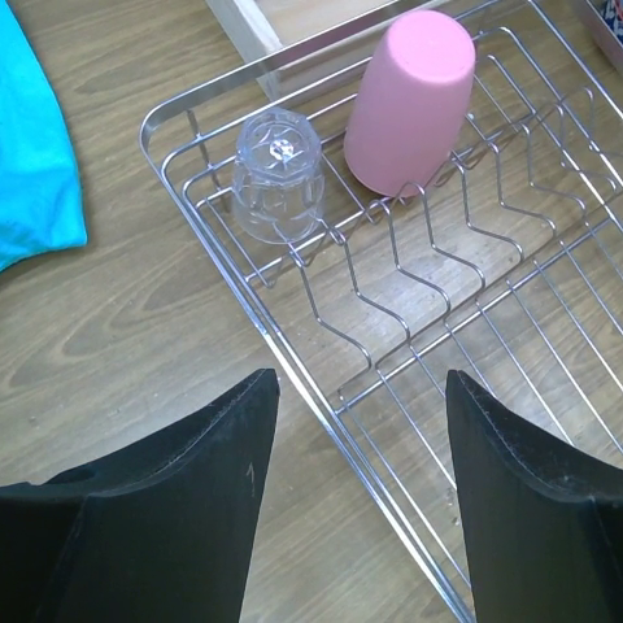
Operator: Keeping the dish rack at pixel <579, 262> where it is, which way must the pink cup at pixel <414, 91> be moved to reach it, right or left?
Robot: right
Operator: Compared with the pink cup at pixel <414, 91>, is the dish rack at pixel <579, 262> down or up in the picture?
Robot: down
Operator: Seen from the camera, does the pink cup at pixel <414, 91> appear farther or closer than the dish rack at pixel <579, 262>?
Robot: closer
